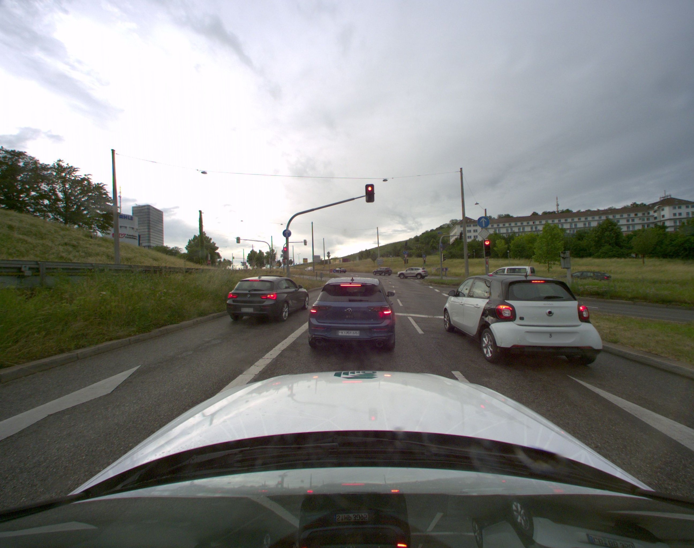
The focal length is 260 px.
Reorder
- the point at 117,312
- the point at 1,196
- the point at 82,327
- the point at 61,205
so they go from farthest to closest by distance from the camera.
1. the point at 61,205
2. the point at 1,196
3. the point at 117,312
4. the point at 82,327

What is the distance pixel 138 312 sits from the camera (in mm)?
6402

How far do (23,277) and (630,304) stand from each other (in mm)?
24120

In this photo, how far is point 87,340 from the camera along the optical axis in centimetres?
504

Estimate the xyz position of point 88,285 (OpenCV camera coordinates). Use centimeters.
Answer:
(-672, 32, 664)

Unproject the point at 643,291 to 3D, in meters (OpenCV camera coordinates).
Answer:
(15.97, 1.03, 14.23)

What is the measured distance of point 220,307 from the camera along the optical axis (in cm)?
955

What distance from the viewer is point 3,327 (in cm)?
417

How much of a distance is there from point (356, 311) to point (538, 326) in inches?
116

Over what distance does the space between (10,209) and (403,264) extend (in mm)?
74659

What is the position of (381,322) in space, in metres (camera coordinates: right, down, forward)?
(0.55, 0.91, 4.76)

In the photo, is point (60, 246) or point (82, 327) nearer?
point (82, 327)

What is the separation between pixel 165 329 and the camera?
6.62 m

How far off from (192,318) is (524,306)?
27.9ft

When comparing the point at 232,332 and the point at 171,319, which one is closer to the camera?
the point at 232,332

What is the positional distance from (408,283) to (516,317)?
2493 cm

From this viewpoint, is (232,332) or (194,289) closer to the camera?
(232,332)

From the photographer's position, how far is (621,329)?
6.67 m

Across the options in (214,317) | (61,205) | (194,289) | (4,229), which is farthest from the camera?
(61,205)

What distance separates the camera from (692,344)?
17.0 feet

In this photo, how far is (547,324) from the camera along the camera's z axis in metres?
4.18

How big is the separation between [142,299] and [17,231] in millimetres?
27598

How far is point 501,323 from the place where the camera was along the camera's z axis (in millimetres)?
4308
